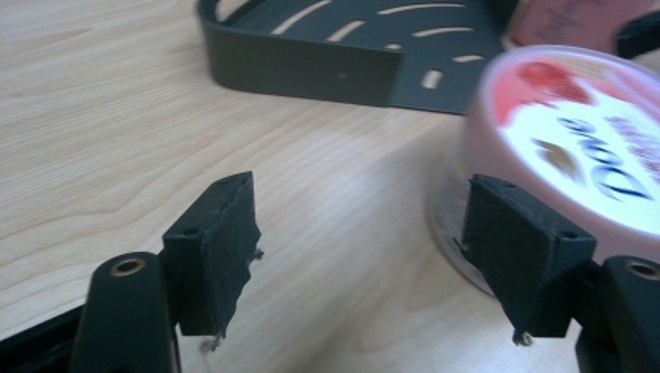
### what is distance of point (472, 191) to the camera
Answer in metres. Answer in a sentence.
Point (472, 191) has a depth from the camera of 0.09 m.

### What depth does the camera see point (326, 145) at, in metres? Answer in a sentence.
Seen from the camera, point (326, 145) lies at a depth of 0.20 m.

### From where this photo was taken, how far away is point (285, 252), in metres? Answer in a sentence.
Looking through the camera, point (285, 252) is about 0.16 m away.

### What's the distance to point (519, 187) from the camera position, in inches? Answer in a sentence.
Relative to the camera, point (519, 187) sits at a depth of 4 in.

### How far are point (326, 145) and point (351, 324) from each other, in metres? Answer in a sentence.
The 3D distance between point (326, 145) and point (351, 324) comes to 0.10 m.

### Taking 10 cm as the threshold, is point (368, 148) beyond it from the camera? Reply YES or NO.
YES

